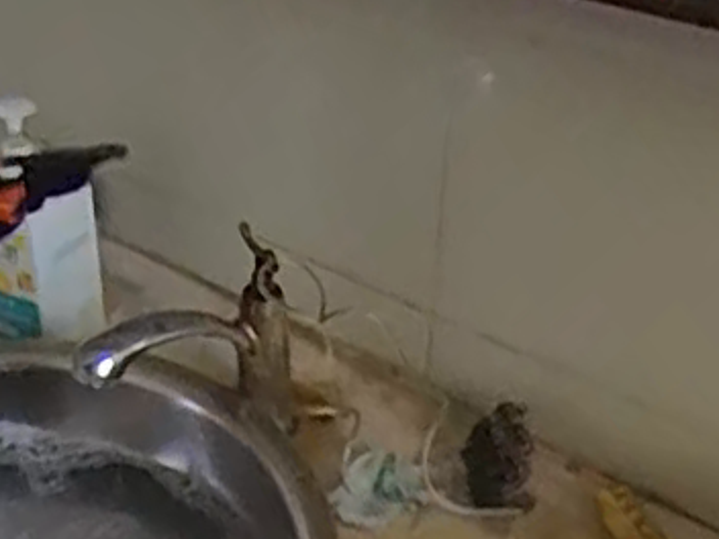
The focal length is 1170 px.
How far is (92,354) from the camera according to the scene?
62.6 centimetres

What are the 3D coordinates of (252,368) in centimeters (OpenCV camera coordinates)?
(-6.5, 6.0, 70.6)

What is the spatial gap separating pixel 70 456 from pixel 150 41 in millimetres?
284

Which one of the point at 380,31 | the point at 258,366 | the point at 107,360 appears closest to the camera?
the point at 107,360

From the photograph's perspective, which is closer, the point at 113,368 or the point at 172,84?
the point at 113,368

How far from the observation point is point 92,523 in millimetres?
668

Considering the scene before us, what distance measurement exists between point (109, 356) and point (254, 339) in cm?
10.7

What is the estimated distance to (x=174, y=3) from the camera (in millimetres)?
764

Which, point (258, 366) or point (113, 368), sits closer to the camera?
point (113, 368)

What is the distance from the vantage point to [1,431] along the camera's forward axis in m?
0.717

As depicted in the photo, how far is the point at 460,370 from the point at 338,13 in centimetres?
30.4

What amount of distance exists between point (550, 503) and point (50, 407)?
0.311m

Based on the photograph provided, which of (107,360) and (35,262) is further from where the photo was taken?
(35,262)

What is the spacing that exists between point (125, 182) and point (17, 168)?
1.902 ft

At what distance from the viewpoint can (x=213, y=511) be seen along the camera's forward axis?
666 mm

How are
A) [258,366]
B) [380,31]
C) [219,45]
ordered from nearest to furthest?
[258,366], [219,45], [380,31]

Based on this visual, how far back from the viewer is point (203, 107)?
88.6cm

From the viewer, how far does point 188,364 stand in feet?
2.339

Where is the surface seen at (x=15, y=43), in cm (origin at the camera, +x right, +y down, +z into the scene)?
(-21.8, -14.3, 72.9)

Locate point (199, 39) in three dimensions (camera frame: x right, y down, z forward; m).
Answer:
(-0.113, -0.163, 0.819)

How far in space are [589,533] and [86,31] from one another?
0.439m

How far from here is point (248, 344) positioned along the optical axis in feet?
2.247

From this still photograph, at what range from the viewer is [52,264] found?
29.88 inches
